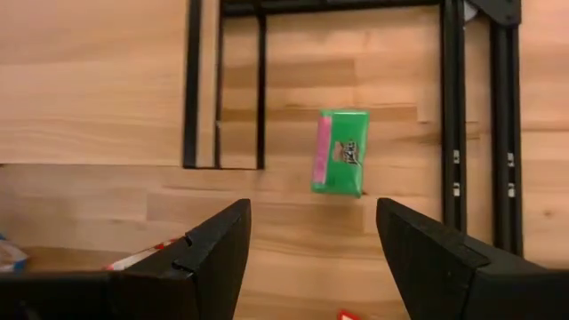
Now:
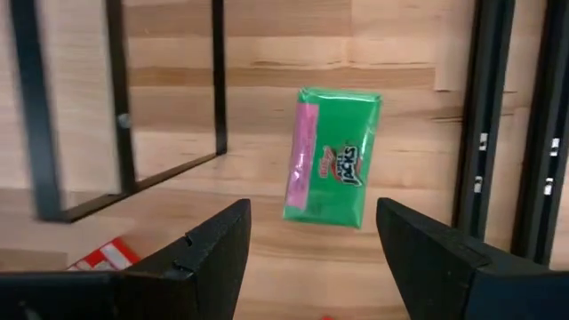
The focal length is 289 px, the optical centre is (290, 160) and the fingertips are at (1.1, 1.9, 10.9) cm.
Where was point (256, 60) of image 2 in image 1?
[287, 104]
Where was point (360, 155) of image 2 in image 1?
[358, 147]
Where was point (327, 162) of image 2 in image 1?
[338, 151]
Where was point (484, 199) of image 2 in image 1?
[463, 202]
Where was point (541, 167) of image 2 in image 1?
[503, 174]
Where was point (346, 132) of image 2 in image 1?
[349, 133]
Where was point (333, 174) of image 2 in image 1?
[341, 159]
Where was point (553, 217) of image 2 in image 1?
[519, 217]
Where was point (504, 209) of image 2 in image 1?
[481, 211]
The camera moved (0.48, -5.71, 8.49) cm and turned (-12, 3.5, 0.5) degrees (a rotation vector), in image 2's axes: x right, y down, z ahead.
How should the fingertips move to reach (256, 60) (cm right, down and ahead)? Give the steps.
Match in image 1: (287, 104)
Lens distortion: small
Without the rotation = (287, 104) rotated by (12, -3.5, -0.5) degrees = (268, 37)
Shift in y = 37 - 60 = -23 px
Pixels from centre = 37 - 160 = -123 px
Depth = (focal length × move down - pixels from centre × move ahead) / shift = (289 × (-5.71) - (-123) × 8.49) / (-23) = (-1650.19 - (-1044.27)) / (-23) = -605.92 / (-23) = 26.3 cm
Right of the camera = (x - centre x) × depth / focal length = (256 - 290) × 26.3 / 289 = -3.1 cm
Down from the camera = (y - centre y) × depth / focal length = (60 - 160) × 26.3 / 289 = -9.1 cm
Offset = (right, down, depth) - fingertips = (-3.1, -9.1, 26.3) - (1.1, 1.9, 10.9) = (-4.2, -11.0, 15.4) cm
Between the fingers? no
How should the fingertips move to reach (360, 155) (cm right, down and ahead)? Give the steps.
Match in image 1: (358, 147)
Lens distortion: small
Without the rotation = (358, 147) rotated by (12, -3.5, -0.5) degrees = (341, 85)
Shift in y = 85 - 155 = -70 px
Pixels from centre = 85 - 160 = -75 px
Depth = (focal length × move down - pixels from centre × move ahead) / shift = (289 × (-5.71) - (-75) × 8.49) / (-70) = (-1650.19 - (-636.75)) / (-70) = -1013.44 / (-70) = 14.5 cm
Right of the camera = (x - centre x) × depth / focal length = (360 - 290) × 14.5 / 289 = 3.5 cm
Down from the camera = (y - centre y) × depth / focal length = (155 - 160) × 14.5 / 289 = -0.3 cm
Offset = (right, down, depth) - fingertips = (3.5, -0.3, 14.5) - (1.1, 1.9, 10.9) = (2.4, -2.2, 3.6) cm
Between the fingers? no
